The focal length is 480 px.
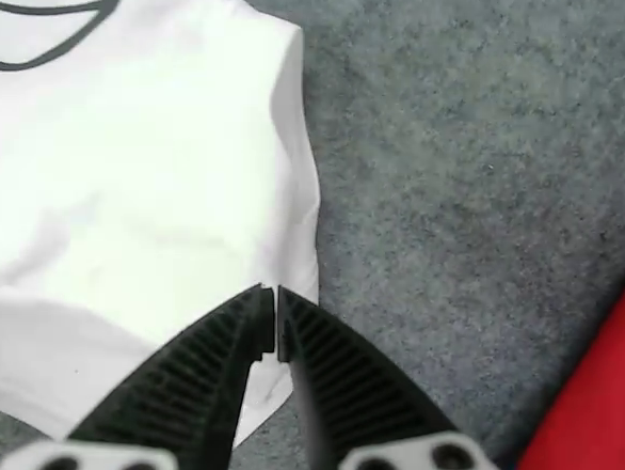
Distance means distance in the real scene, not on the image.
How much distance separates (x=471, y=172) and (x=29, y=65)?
0.538 feet

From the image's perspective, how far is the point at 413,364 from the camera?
0.21m

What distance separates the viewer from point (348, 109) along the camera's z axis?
177mm

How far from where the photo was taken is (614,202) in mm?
190

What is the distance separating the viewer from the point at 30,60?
16.8 cm

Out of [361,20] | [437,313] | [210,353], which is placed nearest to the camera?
[210,353]

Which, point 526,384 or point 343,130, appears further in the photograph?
point 526,384

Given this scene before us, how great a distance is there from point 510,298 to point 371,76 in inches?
4.14

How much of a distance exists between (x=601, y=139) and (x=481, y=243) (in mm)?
57

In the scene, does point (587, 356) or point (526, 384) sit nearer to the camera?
point (587, 356)

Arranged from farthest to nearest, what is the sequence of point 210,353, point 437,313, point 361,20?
point 437,313 → point 361,20 → point 210,353

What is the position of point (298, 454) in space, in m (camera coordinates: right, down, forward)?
(-0.007, 0.099, 0.220)

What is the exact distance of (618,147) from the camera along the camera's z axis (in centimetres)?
18.4

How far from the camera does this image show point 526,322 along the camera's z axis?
0.668 feet

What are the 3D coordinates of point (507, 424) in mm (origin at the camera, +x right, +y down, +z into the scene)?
(87, 84, 218)

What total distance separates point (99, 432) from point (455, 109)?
0.501 ft

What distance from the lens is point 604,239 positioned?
19.4cm

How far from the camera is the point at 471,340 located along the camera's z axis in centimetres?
20.5

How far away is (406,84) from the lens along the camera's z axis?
0.573 feet

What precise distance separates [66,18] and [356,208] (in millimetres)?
122

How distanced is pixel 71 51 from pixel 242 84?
0.06 metres

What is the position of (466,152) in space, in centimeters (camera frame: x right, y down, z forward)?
(5.7, -3.1, 18.2)

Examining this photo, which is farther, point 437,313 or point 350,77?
point 437,313
